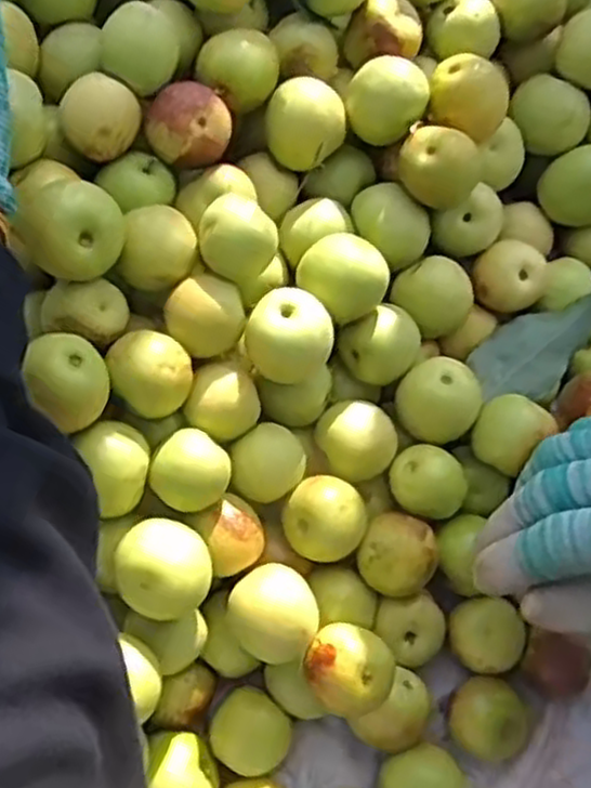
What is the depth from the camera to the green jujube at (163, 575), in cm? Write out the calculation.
Edge pixels: (162, 517), (162, 621)
Actual size across the line of sight: about 4.2 cm
Size in pixels = 621 - 517 = 104 px
Focal length: about 820 px
Distance = focal length * actual size / size in pixels = 820 * 4.2 / 104 = 33.1 cm
